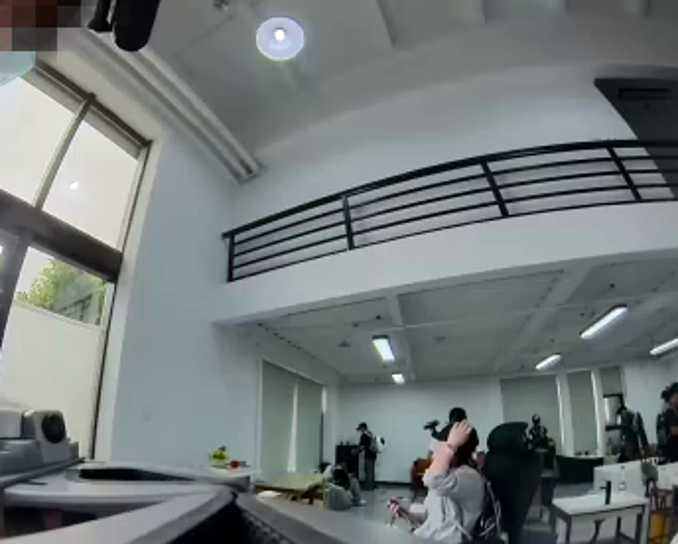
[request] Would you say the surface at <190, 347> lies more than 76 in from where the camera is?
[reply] yes
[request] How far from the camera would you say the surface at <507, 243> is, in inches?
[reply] The surface at <507, 243> sits about 101.3 in away.
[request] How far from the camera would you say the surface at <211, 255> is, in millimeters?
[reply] Looks like 3443 mm.
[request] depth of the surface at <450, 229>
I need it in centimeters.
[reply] That's 277.2 cm.
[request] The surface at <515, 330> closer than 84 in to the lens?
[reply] no
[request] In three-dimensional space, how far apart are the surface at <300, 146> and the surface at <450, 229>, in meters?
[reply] My estimate is 2.429 m.
